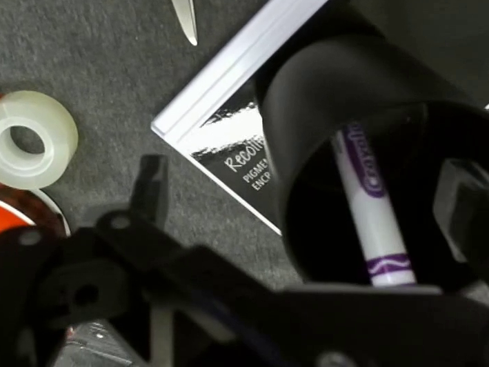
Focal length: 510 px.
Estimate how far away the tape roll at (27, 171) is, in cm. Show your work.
Physical size ≈ 5.6 cm
Opposite edges: (0, 180), (50, 97)
Apparent size = √((50 − 0)² + (180 − 97)²) = 97 px
Depth = focal length × physical size / apparent size = 510 × 5.6 / 97 = 29.4 cm
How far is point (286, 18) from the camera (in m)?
0.263
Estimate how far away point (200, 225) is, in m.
0.315
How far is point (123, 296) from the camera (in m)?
0.115
